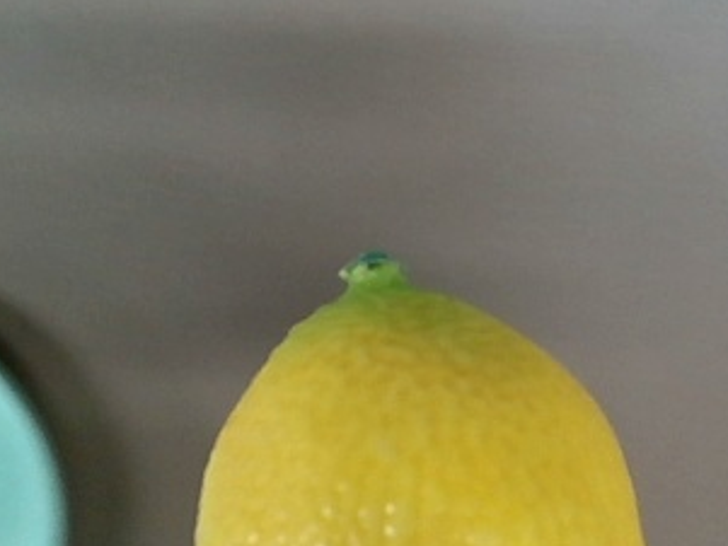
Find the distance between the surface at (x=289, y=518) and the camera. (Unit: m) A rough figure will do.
Approximately 0.11 meters
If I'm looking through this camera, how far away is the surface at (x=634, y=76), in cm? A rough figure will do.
Approximately 34 centimeters
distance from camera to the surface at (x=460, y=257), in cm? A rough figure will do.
Approximately 37 centimeters
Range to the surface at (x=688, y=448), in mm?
Approximately 378 millimeters
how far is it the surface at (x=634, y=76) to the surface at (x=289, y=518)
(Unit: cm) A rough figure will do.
Approximately 27 centimeters
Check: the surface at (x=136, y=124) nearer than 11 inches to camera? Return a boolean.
False
